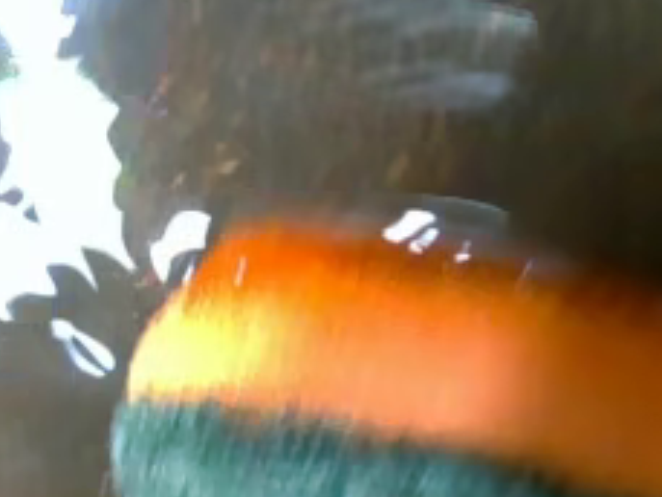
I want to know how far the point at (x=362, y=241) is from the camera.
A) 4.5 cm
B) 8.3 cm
B

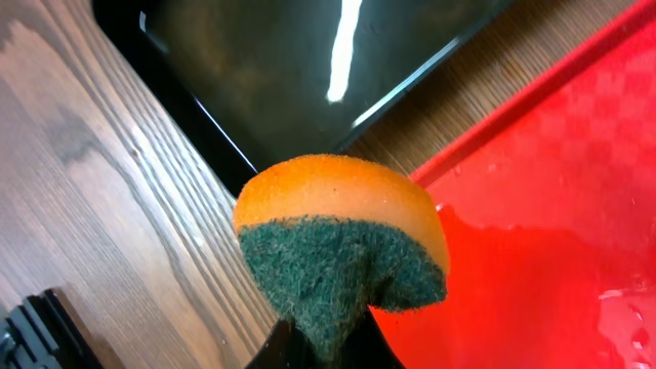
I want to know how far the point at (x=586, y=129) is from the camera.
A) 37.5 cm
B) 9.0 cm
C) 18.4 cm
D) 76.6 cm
C

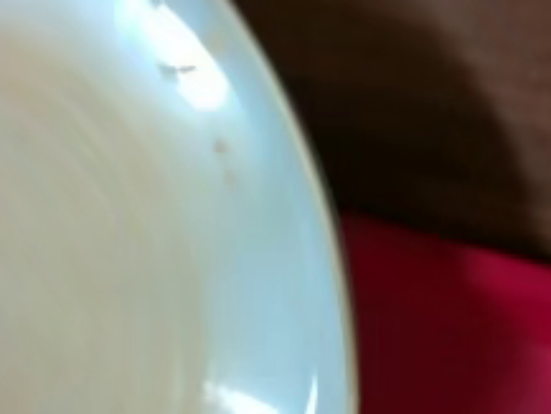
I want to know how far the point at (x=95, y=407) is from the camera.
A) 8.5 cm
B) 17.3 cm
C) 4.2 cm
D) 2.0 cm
B

